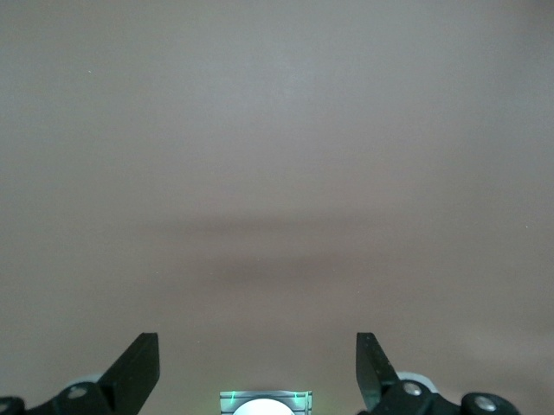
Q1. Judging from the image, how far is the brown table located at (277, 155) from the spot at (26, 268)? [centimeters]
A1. That's roughly 52.6cm.

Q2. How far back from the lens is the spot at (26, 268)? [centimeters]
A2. Roughly 63.6cm from the viewpoint.

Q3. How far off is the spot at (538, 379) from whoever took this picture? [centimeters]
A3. It's 71.5cm away.

